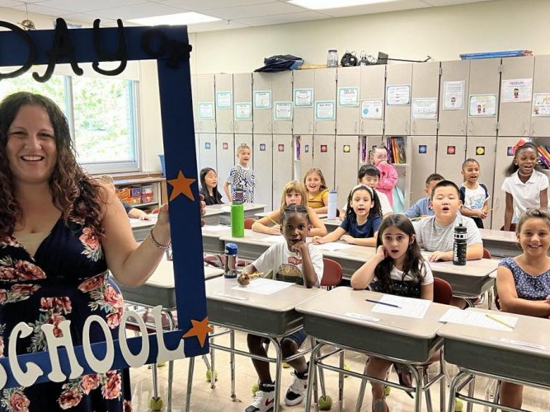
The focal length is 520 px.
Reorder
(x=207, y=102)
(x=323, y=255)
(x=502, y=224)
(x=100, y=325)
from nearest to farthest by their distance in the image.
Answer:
1. (x=100, y=325)
2. (x=323, y=255)
3. (x=502, y=224)
4. (x=207, y=102)

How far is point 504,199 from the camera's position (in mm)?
5650

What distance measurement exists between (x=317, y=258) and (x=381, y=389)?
75 cm

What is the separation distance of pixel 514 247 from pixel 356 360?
4.79ft

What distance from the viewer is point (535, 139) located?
563 centimetres

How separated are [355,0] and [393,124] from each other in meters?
1.50

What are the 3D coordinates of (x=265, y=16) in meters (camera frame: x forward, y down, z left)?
(6.84, -2.51, 0.13)

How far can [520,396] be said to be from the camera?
2.33 m

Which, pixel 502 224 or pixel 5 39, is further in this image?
pixel 502 224

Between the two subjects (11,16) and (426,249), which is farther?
(11,16)

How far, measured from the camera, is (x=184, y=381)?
3167 millimetres

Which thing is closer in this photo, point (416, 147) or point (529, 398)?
point (529, 398)

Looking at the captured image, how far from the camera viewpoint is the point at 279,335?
2.26m

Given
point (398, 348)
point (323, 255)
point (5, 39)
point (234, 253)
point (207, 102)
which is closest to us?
point (5, 39)

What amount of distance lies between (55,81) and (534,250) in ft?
7.05

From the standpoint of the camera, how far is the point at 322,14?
6684mm

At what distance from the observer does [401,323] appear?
2052 mm

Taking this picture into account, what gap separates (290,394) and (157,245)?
1904mm

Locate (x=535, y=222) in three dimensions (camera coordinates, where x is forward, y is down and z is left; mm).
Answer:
(2425, 76, -1224)

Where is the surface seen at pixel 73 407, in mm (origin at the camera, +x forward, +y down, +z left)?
(1263, 491, 490)

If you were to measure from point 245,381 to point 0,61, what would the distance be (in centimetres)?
256

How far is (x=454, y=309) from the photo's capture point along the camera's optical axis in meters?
2.23

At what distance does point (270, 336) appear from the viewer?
228 centimetres
